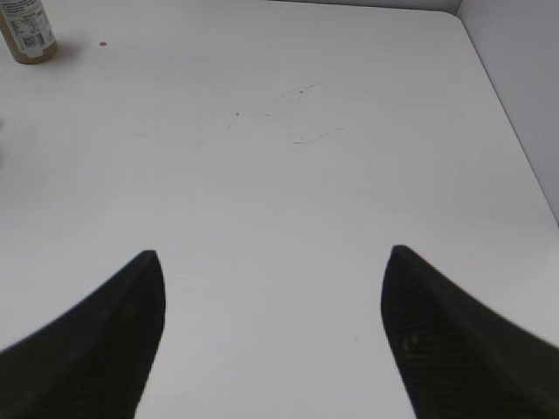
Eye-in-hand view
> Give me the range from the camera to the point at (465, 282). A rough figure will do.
Approx. 36 cm.
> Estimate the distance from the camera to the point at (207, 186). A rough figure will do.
Approx. 41 cm.
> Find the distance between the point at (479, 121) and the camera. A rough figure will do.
Approx. 49 cm.
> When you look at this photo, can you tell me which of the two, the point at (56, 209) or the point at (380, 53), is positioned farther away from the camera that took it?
The point at (380, 53).
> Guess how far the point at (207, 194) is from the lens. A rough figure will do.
Approx. 40 cm.
